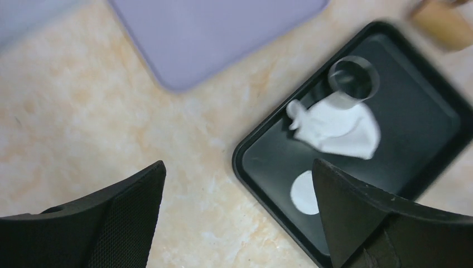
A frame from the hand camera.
Q1. Would a small pan to the left move the wooden handle near (435, 18) closer to the edge of the picture?
A1. yes

Q2. Which direction, right or left, do you sweep the wooden handle near (435, 18) to get it farther from the gripper, as the camera sees it?
A2. right

